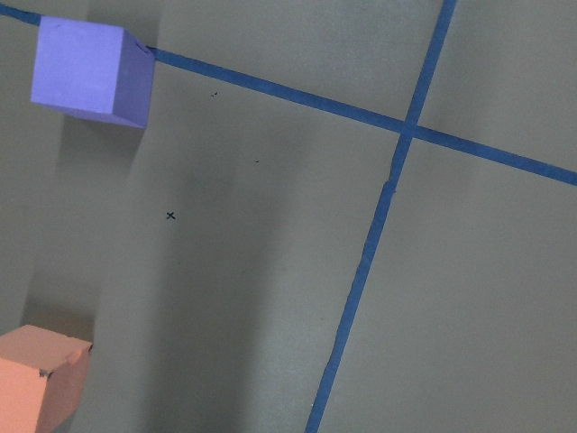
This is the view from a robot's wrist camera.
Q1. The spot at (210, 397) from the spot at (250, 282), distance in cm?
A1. 10

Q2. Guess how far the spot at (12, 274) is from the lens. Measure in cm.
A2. 35

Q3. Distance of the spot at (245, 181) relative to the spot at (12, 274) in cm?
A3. 22

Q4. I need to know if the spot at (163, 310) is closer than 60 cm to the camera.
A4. yes

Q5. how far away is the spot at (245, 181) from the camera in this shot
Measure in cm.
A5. 34

